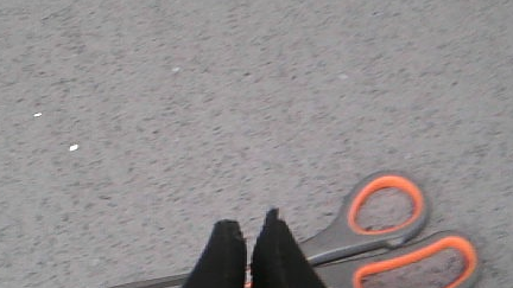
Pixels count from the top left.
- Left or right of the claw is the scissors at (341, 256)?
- right
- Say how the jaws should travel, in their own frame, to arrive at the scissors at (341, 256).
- 0.050 m right, then 0.115 m down, then 0.162 m forward
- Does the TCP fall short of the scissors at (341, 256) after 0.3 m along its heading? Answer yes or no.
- no
